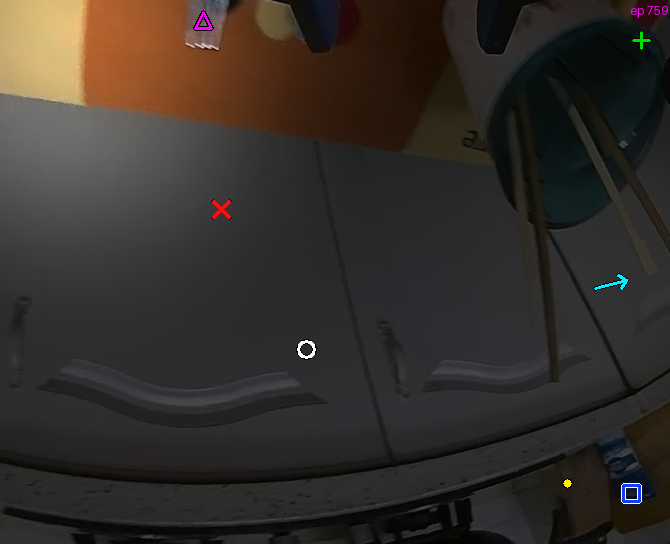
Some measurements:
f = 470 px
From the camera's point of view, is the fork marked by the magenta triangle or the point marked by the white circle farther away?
point marked by the white circle
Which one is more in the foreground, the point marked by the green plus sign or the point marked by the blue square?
point marked by the green plus sign
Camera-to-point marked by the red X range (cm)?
63.9
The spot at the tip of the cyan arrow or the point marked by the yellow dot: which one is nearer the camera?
spot at the tip of the cyan arrow
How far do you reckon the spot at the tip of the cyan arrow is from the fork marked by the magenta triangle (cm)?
74.5
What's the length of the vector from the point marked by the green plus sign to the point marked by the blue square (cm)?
106.8
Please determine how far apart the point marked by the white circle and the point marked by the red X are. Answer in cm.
22.8
